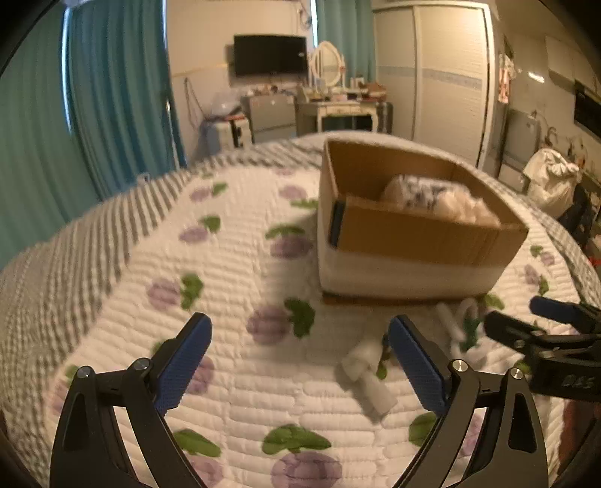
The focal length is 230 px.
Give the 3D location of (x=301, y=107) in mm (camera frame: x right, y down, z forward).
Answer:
(36, -1348, 1864)

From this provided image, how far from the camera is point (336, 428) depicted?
13.7 centimetres

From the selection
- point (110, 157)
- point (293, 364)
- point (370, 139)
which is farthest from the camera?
point (110, 157)

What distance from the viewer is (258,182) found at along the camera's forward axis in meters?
0.39

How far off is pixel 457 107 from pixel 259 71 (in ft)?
6.21

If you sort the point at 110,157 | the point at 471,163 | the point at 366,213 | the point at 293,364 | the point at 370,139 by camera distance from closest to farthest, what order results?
1. the point at 366,213
2. the point at 293,364
3. the point at 370,139
4. the point at 110,157
5. the point at 471,163

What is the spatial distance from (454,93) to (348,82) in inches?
45.76

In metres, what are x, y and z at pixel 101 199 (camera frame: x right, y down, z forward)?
(-1.716, -0.465, 1.452)

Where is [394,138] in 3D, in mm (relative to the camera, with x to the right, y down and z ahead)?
(325, -385, 666)

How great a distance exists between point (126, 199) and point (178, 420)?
0.44 m

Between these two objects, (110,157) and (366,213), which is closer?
(366,213)

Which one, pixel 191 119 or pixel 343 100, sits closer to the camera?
pixel 191 119

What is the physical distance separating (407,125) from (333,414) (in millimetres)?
2808

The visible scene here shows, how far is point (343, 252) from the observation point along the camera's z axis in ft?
0.56

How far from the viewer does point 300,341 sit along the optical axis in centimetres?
20.1

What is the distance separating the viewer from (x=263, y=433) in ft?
0.46

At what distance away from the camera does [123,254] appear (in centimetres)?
26.7

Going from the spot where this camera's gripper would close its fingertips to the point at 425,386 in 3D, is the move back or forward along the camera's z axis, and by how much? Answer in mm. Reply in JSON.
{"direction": "back", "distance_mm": 62}

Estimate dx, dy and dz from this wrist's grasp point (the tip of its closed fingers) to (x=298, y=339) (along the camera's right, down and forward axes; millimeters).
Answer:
(1, 45, 72)

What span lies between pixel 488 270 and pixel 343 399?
0.19 m

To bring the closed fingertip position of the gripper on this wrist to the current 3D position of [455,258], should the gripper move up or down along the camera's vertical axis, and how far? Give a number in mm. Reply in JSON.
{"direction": "up", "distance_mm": 30}

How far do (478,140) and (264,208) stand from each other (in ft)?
7.57

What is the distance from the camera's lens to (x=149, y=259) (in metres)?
0.26

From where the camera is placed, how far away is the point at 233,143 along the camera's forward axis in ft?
5.13

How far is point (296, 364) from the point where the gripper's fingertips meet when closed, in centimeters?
8.2

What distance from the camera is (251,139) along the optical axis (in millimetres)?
1637

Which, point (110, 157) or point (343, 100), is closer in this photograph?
point (110, 157)
